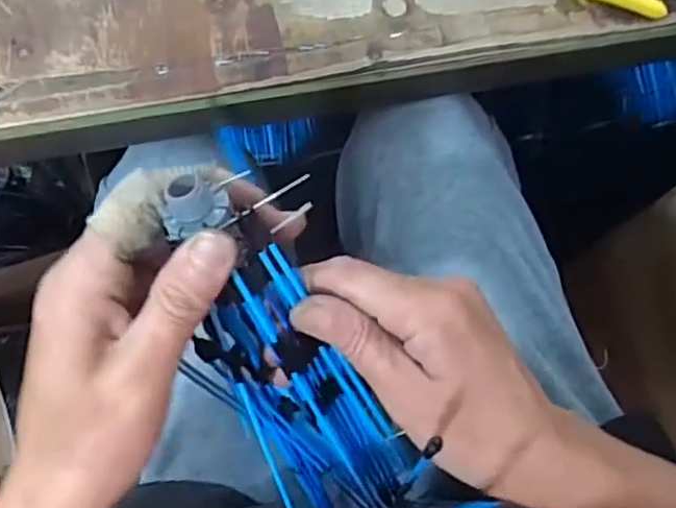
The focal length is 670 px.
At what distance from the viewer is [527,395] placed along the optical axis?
274 mm

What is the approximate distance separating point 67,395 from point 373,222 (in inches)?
10.71

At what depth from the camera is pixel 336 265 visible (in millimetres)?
275

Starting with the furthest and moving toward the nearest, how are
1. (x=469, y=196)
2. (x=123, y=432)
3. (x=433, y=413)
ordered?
(x=469, y=196) > (x=433, y=413) > (x=123, y=432)

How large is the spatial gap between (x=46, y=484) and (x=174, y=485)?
8.41 inches

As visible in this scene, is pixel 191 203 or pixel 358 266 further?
pixel 358 266

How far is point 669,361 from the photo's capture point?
0.613 meters

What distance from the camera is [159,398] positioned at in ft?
0.770

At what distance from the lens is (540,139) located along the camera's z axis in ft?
3.418

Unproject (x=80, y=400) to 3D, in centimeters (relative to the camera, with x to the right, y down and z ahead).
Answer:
(-8.6, 4.8, 22.3)

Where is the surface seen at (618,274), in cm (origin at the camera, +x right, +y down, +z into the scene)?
(29.2, 2.1, 70.6)

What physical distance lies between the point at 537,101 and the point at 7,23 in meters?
0.788

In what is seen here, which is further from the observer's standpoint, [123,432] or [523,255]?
[523,255]

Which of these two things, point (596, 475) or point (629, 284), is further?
point (629, 284)

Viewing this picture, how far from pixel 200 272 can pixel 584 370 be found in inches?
12.04

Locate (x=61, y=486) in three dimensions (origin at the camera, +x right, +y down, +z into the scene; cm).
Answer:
(-9.3, 7.8, 22.7)

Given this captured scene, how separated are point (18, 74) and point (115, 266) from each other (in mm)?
227

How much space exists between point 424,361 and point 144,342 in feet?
0.351

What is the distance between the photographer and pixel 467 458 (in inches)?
10.78

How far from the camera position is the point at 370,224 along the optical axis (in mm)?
467

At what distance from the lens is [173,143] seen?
45.9 centimetres

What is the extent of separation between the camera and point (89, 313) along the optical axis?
0.750ft

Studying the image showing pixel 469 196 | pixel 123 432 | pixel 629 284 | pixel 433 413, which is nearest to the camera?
pixel 123 432
